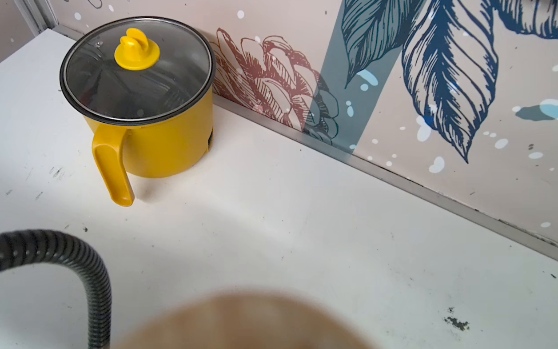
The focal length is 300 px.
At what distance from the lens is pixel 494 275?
1.329ft

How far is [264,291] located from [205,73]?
0.816ft

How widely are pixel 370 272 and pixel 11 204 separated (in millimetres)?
469

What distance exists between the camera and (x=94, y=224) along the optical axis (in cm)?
35.9

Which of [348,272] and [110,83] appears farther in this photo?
[348,272]

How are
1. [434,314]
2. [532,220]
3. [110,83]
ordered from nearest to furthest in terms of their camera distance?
[110,83] → [434,314] → [532,220]

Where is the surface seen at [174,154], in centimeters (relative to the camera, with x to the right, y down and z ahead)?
(-13.3, -2.2, 36.8)

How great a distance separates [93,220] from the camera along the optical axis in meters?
0.36

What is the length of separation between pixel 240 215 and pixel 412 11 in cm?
29.1

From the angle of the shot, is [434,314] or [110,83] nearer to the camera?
[110,83]

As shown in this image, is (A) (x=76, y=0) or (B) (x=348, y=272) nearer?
(B) (x=348, y=272)

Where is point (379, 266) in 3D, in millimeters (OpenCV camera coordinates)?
(125, 110, 388)

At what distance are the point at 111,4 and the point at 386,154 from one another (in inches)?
19.78

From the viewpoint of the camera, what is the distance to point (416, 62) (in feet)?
1.24

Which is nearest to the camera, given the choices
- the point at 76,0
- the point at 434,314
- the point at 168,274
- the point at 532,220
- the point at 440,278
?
the point at 168,274

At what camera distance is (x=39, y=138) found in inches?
16.22

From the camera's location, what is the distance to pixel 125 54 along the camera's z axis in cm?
31.8

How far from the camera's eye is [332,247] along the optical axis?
39.1 centimetres

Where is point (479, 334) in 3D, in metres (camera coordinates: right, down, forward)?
(0.231, 0.175, 0.363)

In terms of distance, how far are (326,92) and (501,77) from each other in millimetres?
197

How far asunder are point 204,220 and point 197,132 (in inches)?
4.21

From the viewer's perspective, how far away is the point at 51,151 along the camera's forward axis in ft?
1.32

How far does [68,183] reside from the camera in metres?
0.38
